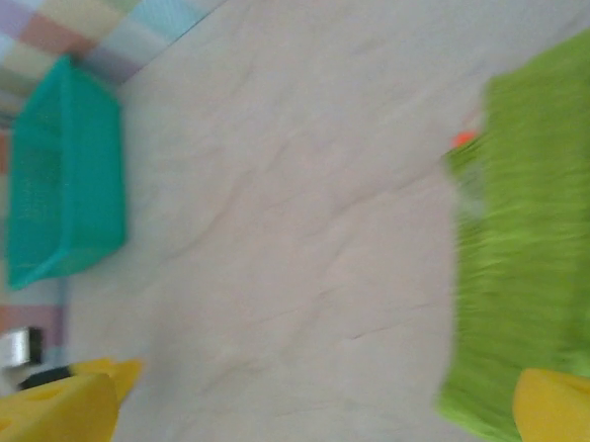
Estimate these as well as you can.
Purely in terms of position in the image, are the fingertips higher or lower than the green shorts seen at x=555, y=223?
lower
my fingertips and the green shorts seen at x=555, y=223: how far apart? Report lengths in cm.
17.8
